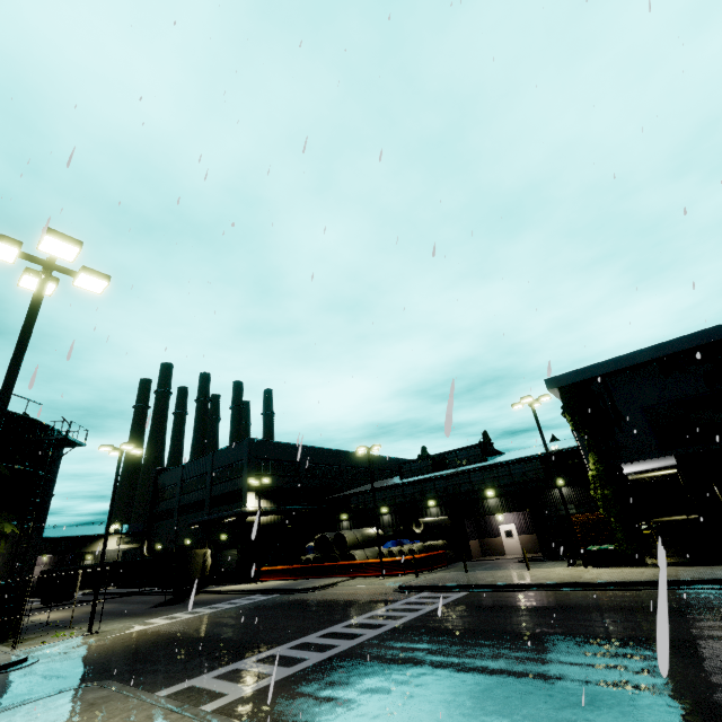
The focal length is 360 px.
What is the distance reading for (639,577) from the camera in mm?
15977

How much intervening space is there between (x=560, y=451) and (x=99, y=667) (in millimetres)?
31652

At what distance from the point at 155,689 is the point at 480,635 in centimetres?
972

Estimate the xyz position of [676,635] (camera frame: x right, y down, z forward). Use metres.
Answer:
(8.28, 7.22, 9.48)

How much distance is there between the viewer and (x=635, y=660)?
8297mm

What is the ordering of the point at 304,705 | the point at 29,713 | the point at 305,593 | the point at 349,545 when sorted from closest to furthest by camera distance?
the point at 304,705 → the point at 29,713 → the point at 305,593 → the point at 349,545

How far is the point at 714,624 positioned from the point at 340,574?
2598 centimetres

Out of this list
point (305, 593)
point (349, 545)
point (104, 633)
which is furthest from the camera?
point (349, 545)

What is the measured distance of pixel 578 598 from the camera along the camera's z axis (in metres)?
14.7

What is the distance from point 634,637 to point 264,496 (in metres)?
38.3

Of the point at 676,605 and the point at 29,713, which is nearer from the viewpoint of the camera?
the point at 29,713

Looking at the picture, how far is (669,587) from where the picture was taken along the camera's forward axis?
14.4 m

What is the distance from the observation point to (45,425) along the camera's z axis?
24344 millimetres

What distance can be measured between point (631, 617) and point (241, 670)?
1223cm

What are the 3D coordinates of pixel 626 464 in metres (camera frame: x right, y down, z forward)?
(15.01, 5.83, 20.39)

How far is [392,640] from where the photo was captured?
12148 mm

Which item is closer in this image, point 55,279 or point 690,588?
point 55,279

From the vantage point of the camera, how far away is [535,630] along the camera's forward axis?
1137 cm

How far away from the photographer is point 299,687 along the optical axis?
9125 mm

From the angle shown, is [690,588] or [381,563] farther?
[381,563]

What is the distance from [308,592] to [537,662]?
21034 mm

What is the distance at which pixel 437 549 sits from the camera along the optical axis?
106ft

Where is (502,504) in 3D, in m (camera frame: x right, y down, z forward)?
(12.61, 12.81, 32.16)
